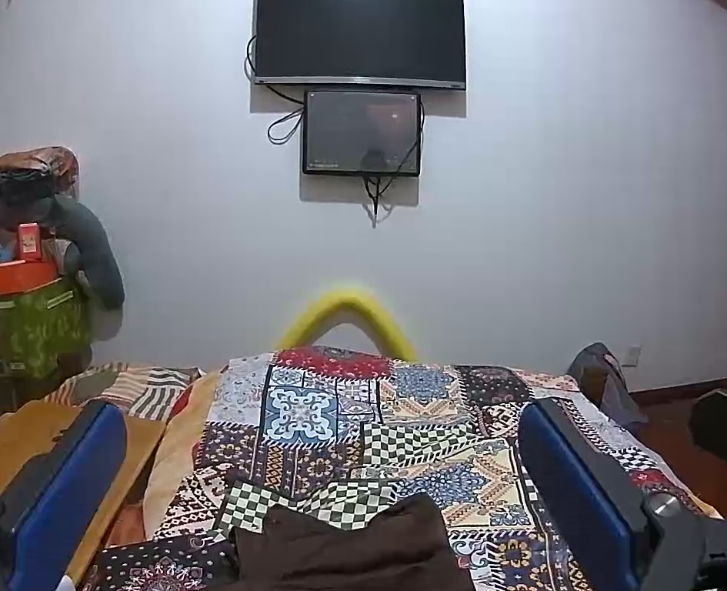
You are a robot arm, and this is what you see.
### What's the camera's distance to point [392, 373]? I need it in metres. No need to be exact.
0.98 metres

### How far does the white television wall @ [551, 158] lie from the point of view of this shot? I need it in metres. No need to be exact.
1.64 metres

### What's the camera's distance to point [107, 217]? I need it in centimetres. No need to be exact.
158 centimetres

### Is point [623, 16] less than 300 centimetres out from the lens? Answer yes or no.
Yes

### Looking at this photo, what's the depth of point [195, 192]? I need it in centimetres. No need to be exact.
159 centimetres

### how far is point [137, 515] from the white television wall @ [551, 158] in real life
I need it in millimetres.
1702 millimetres

